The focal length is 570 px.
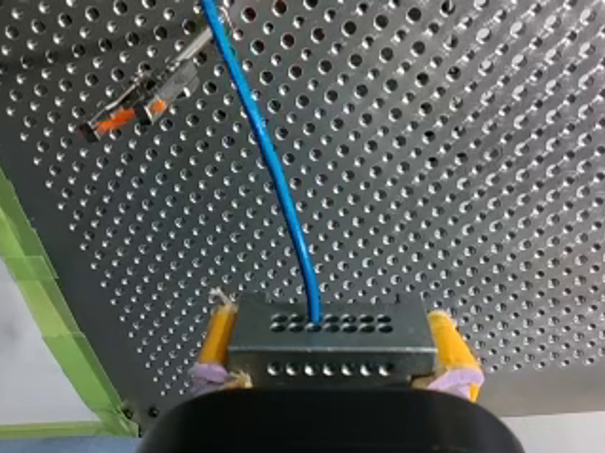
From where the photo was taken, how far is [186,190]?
0.441 meters

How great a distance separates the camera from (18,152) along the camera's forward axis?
443mm

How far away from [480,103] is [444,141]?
0.112 ft

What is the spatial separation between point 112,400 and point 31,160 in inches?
10.81

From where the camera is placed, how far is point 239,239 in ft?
1.513

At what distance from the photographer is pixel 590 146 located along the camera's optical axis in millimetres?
380

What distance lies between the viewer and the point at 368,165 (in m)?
0.409

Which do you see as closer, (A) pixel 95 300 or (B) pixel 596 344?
(B) pixel 596 344

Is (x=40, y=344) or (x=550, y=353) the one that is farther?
(x=40, y=344)

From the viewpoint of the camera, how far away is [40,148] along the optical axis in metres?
0.440

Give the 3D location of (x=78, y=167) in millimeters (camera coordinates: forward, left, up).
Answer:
(446, 170, 45)

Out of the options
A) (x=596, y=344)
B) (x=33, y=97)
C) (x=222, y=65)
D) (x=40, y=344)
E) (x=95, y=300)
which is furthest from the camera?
(x=40, y=344)

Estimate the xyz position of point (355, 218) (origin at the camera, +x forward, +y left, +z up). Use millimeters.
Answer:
(437, -41, 6)

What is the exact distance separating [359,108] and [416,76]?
1.68 inches

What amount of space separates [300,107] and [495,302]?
0.737 feet

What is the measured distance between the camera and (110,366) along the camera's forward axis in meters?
0.564

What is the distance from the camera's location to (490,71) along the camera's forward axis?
363mm
